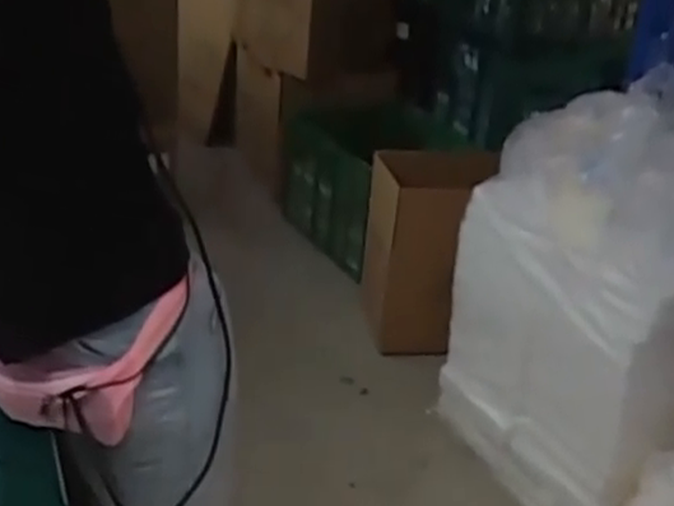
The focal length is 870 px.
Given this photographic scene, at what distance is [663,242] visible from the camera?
63.23 inches

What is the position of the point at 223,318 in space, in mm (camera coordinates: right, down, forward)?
(-130, 74, 994)

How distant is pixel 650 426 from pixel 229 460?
31.67 inches

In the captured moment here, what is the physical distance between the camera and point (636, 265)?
1.59m

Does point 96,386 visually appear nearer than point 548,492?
Yes

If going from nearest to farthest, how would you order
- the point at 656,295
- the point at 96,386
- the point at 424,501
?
the point at 96,386 → the point at 656,295 → the point at 424,501

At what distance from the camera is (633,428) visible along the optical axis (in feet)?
5.37

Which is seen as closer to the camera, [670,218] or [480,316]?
[670,218]

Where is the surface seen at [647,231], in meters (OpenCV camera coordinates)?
(0.574, -0.040, 1.624)

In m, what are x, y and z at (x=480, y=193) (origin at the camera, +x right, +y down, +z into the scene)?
(0.310, -0.129, 1.889)

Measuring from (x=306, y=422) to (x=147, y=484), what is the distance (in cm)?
107.0

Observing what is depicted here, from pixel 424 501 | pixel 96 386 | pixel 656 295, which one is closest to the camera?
pixel 96 386

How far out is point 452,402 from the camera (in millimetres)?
2060

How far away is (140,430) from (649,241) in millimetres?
1045

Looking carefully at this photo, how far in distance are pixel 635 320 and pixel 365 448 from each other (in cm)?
68.8

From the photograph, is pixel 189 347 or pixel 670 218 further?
pixel 670 218

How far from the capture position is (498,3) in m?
2.35

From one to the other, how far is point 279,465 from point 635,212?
849 millimetres

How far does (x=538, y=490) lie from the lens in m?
1.90

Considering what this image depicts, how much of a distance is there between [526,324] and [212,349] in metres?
1.04

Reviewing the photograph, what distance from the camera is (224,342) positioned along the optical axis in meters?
1.01

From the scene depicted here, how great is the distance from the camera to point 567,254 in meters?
1.77

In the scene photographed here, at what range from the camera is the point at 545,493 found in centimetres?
189.1
